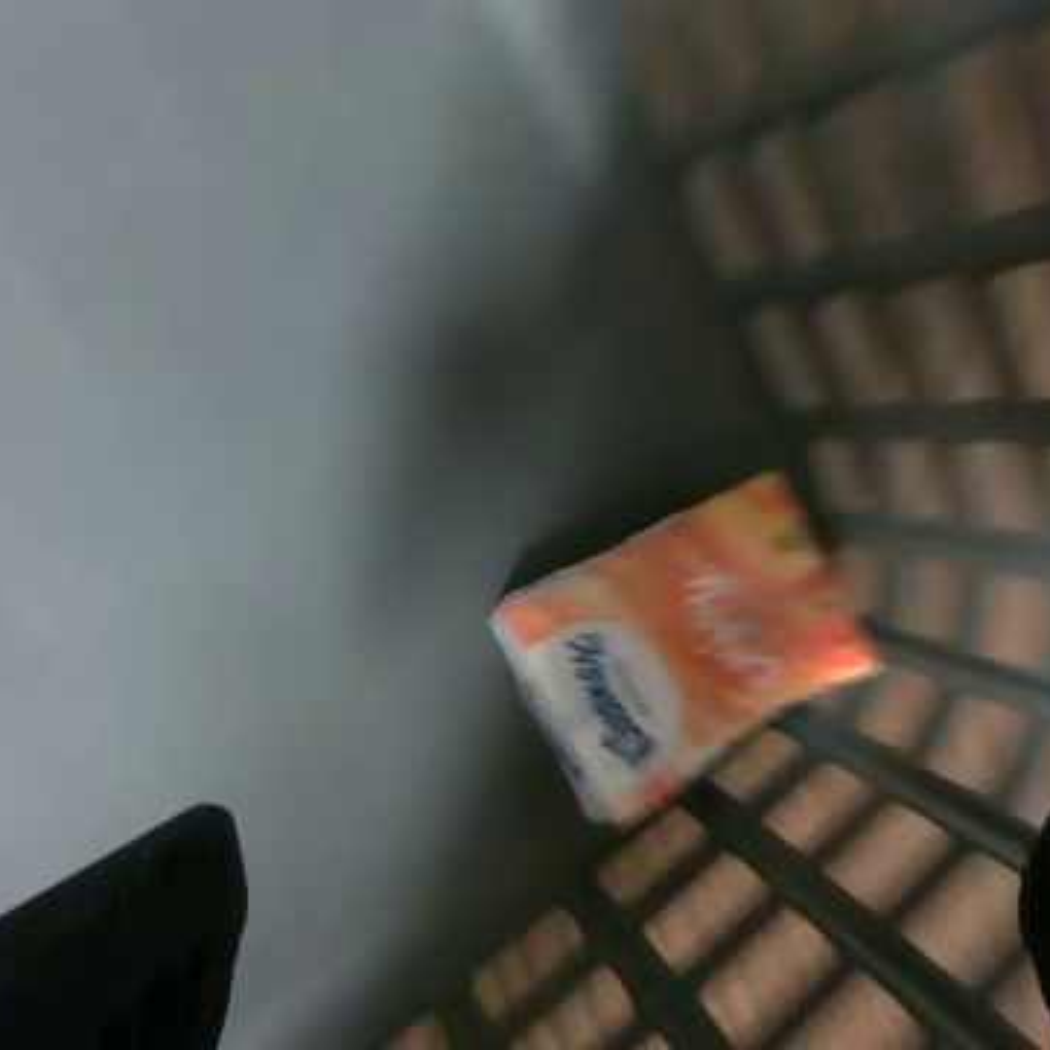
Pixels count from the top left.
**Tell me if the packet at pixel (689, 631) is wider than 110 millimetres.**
no

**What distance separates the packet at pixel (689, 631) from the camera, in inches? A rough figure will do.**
8 inches

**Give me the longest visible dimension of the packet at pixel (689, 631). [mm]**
73 millimetres

